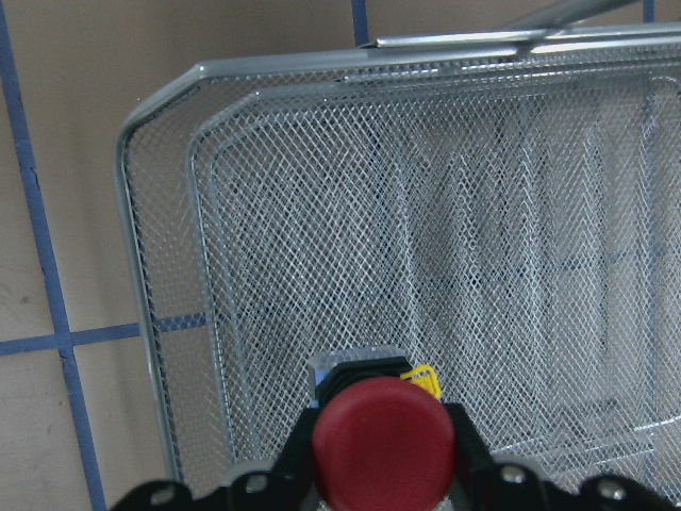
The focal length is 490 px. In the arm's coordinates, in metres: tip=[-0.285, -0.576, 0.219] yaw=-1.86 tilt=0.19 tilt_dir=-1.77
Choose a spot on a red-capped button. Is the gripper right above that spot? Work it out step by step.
Red-capped button: at (383, 441)
Where the gripper would land: (379, 433)
Error right in the picture ≈ -0.005 m
Error up in the picture ≈ 0.010 m
Picture right, in the arm's axes = (cos(yaw), sin(yaw)) = (cos(-1.86), sin(-1.86)) = (-0.285, -0.958)
Picture up, in the arm's axes = (-sin(yaw), cos(yaw)) = (0.958, -0.285)
Move = error right * picture right + error up * picture up = -0.005 * (-0.285, -0.958) + 0.010 * (0.958, -0.285) = (0.011, 0.002) m
Target = tip + move = (-0.285, -0.576) + (0.011, 0.002) = (-0.274, -0.574) m
Distance to move = sqrt(0.011^2 + 0.002^2) = 0.011 m
Lined up (within 0.02 m)? 0.011 < 0.02, so yes
